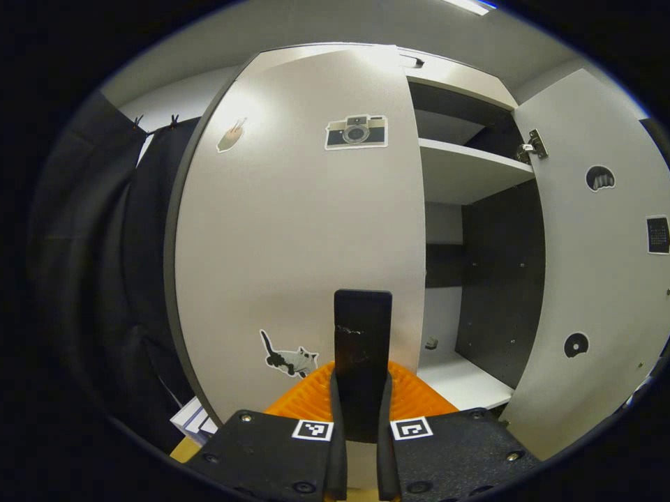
Prompt: distance from the point at 400,210 to the point at 188,252? [inches]
Response: 7.9 in.

Prompt: Does the point at 391,157 sit beyond the 10 in mark from the camera? Write 1 for yes and 0 for no.
Response: 0

Prompt: Work out how far the point at 391,157 is from the point at 269,348. [inches]
Response: 8.8 in.

Prompt: depth from camera for the point at 400,210
[inches]
Response: 6.8 in.

